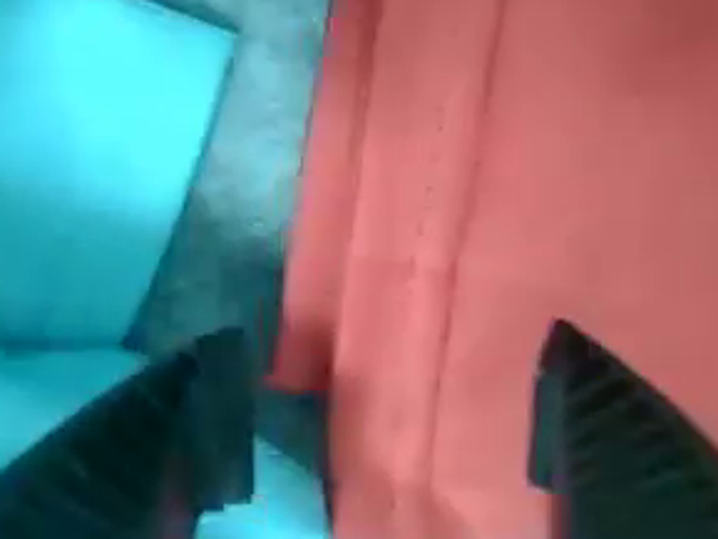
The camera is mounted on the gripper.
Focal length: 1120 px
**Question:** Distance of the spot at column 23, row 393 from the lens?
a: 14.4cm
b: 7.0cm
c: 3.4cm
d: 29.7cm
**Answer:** a

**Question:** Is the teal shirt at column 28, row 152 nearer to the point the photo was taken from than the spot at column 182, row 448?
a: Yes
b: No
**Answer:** b

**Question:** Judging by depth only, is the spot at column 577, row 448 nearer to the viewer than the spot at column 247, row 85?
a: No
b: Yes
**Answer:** b

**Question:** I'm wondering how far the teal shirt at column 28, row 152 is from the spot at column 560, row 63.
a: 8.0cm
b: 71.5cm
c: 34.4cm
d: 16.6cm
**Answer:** a

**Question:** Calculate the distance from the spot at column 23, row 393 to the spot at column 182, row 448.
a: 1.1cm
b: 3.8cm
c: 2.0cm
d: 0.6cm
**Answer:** b

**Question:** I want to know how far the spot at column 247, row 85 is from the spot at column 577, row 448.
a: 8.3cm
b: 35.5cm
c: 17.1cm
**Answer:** a

